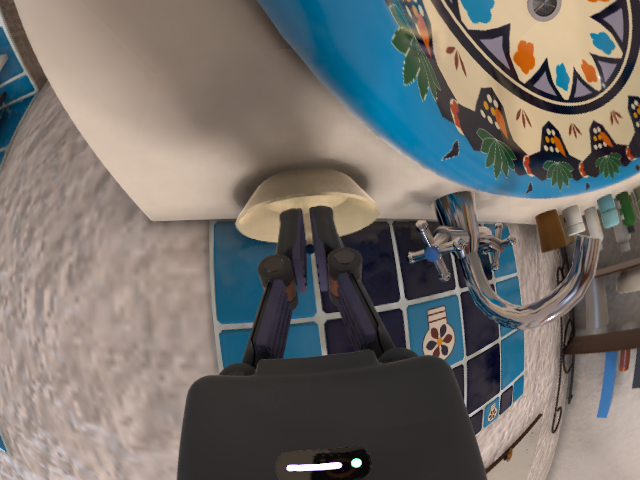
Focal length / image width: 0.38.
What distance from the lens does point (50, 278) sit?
0.485 feet

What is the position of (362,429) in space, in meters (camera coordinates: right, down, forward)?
(0.009, 0.039, 0.039)

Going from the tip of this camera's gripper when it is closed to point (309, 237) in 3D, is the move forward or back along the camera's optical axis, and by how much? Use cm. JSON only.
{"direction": "forward", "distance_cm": 4.4}

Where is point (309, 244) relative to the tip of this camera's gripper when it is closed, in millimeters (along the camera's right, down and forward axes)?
(1, 3, -3)

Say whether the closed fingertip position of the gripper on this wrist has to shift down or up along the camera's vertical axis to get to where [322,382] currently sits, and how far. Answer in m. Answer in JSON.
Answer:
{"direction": "down", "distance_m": 0.034}

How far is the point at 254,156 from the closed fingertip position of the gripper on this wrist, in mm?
59

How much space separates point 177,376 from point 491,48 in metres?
0.42

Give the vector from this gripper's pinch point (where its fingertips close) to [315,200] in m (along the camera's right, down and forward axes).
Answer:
(0.003, -0.032, 0.067)

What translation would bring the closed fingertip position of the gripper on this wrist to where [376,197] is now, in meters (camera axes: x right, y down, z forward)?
(0.059, -0.038, 0.084)

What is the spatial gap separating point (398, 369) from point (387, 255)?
229 millimetres

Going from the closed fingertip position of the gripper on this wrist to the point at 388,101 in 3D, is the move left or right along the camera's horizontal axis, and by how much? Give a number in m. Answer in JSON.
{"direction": "right", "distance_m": 0.034}

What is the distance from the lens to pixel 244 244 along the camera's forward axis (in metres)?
0.23

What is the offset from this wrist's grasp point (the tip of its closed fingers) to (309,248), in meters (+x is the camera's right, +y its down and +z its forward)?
(0.001, 0.006, -0.004)

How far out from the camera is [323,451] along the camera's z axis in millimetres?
36

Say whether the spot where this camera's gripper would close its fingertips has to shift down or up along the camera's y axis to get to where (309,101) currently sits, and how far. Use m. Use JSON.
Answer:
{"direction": "up", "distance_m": 0.062}

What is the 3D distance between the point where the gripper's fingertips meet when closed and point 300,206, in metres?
0.08

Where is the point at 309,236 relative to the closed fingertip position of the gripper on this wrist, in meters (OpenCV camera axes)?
(-0.002, -0.002, 0.054)

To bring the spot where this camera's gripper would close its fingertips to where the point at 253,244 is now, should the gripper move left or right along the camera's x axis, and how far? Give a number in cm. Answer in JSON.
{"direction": "left", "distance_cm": 5.7}

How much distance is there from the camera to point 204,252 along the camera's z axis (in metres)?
0.22

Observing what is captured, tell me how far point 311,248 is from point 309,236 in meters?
0.06
